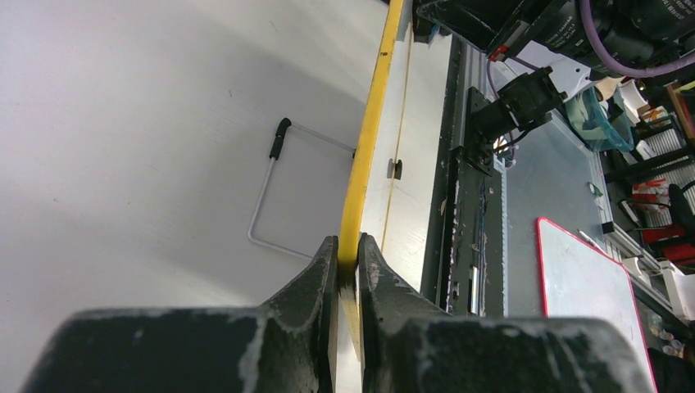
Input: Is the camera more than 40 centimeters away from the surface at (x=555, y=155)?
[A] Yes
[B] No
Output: A
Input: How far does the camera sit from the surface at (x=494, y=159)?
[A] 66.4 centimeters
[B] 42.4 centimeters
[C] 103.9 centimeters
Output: A
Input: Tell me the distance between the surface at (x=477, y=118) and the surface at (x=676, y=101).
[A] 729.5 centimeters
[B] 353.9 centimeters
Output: B
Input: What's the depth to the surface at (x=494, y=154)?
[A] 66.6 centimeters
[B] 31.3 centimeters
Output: A
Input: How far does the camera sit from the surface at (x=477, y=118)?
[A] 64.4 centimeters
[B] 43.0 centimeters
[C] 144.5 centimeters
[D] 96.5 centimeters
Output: A
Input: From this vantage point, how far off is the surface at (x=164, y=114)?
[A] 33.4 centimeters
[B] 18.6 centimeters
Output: A
